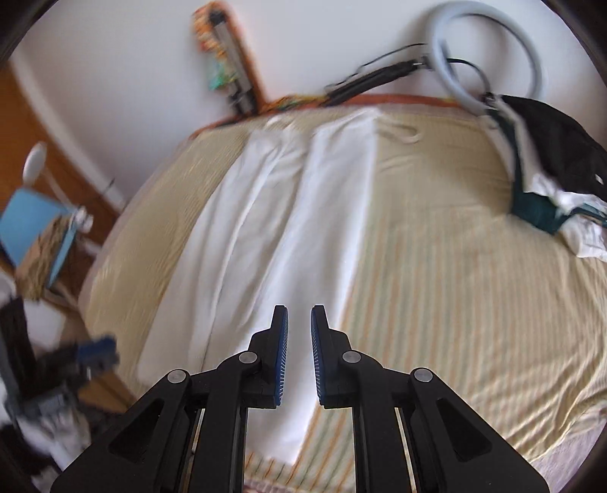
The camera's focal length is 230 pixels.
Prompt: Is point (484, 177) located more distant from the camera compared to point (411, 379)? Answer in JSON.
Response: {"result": true}

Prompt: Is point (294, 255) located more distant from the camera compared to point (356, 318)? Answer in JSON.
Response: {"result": true}

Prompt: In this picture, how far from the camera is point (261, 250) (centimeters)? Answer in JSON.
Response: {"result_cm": 23.5}

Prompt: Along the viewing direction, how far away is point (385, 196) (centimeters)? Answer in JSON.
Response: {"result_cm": 22.8}

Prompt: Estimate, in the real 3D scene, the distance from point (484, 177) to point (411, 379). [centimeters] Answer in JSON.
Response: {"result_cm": 26.0}

